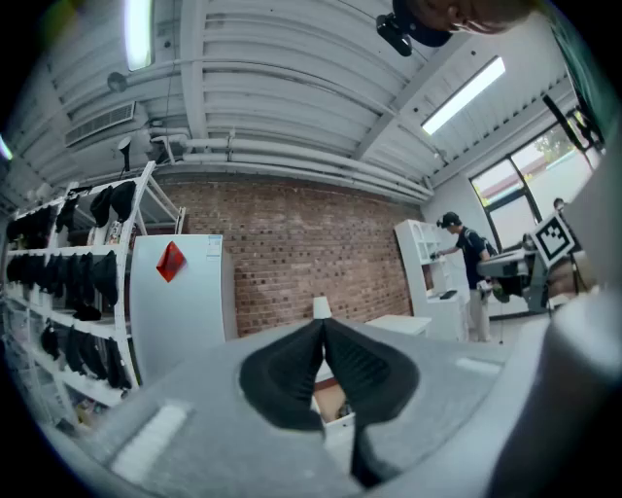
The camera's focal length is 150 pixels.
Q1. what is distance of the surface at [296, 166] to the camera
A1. Approximately 144.6 cm.

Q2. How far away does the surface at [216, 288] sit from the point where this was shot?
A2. 59.6 cm, roughly.

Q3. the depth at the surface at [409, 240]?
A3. The surface at [409, 240] sits about 178.4 cm away.

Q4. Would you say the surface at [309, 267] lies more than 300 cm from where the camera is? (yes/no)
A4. no

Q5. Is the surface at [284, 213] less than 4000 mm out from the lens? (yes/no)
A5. yes

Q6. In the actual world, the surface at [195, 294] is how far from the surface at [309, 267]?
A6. Looks like 101.0 cm.

